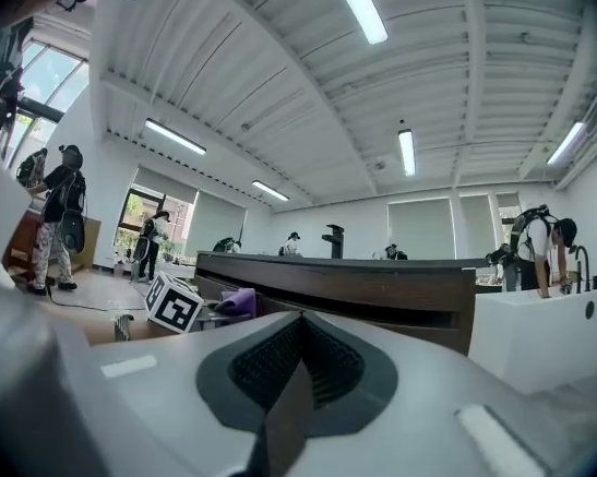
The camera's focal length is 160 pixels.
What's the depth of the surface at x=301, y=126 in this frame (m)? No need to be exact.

2.3

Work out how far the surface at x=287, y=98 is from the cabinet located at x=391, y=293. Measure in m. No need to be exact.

2.6

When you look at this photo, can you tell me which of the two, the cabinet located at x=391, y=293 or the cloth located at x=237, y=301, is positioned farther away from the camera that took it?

cloth

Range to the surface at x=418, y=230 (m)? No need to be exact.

3.4

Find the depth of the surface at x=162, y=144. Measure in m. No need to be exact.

2.8

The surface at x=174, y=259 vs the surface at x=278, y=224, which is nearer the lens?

surface at x=174, y=259

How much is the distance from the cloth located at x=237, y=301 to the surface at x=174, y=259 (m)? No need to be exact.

4.6

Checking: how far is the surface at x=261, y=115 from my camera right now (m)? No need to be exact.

2.1

